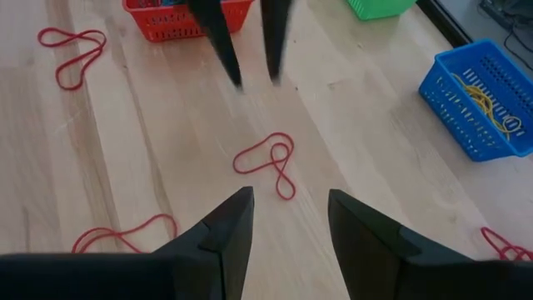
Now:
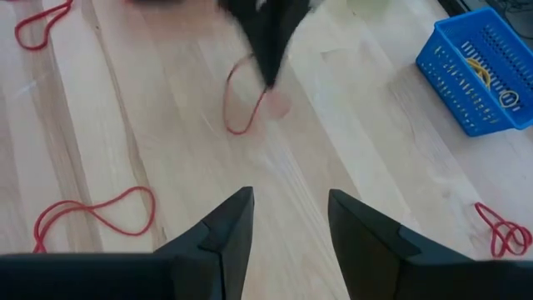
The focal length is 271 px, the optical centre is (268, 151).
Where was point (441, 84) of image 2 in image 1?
[444, 111]
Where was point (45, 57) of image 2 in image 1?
[80, 97]
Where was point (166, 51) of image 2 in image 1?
[186, 87]
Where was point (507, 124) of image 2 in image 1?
[509, 151]
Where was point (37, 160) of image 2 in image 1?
[73, 190]
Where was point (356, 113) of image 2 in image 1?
[363, 141]
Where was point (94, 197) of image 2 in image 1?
[123, 225]
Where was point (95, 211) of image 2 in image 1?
[123, 237]
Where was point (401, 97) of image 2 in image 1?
[406, 125]
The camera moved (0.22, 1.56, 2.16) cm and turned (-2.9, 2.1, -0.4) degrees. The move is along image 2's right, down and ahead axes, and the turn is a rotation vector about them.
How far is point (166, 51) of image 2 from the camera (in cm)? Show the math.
Same point in image 1: (186, 87)
Lens distortion: small
Without the rotation = (186, 87) rotated by (2.9, -2.1, 0.4) degrees = (174, 71)
Disparity in y = 71 − 51 = 20 px
Pixels from centre = 71 − 151 = -80 px
Depth = (focal length × move down − pixels from centre × move ahead) / disparity = (271 × 1.56 − (-80) × 2.16) / 20 = (422.76 − (-172.8)) / 20 = 595.56 / 20 = 29.8 cm
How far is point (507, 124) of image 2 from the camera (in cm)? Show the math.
Same point in image 1: (509, 151)
Lens distortion: small
Without the rotation = (509, 151) rotated by (2.9, -2.1, 0.4) degrees = (492, 139)
Disparity in x = 492 − 507 = -15 px
Pixels from centre = 492 − 268 = 224 px
Depth = (focal length × move right − pixels from centre × move ahead) / disparity = (271 × 0.22 − 224 × 2.16) / (-15) = (59.62 − 483.84) / (-15) = -424.22 / (-15) = 28.3 cm
